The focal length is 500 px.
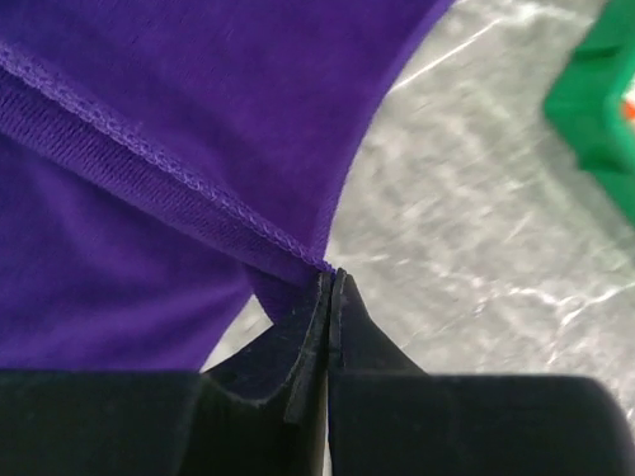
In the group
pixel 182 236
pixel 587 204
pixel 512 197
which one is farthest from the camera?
pixel 587 204

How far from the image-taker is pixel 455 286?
1.013 ft

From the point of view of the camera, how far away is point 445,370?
0.321 meters

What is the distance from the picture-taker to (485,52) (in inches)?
11.00

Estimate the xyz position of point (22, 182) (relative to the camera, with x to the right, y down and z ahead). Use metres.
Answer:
(-0.117, -0.022, 0.205)

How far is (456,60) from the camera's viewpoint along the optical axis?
273 millimetres

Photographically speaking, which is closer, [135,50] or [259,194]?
[135,50]

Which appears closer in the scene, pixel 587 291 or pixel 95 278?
pixel 95 278

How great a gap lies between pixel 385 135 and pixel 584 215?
0.576 feet

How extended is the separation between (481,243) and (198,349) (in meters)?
0.180

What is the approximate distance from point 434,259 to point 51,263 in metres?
0.200

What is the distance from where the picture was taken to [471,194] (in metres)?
0.298

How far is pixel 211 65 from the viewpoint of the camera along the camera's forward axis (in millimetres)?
223

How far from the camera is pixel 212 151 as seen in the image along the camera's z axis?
23.4 cm

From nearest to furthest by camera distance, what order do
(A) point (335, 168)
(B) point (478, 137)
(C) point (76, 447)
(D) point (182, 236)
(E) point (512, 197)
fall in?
(C) point (76, 447), (D) point (182, 236), (A) point (335, 168), (B) point (478, 137), (E) point (512, 197)

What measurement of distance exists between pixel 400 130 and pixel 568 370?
0.791 feet

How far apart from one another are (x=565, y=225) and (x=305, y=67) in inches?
8.52

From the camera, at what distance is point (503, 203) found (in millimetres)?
309

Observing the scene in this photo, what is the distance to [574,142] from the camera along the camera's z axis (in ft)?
1.006

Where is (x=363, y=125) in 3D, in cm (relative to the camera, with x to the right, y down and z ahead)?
(2.4, -5.9, 25.8)

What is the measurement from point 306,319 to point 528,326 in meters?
0.286

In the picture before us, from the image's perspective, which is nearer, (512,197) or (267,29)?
(267,29)

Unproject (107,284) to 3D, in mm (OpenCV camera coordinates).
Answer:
(-92, 21, 226)
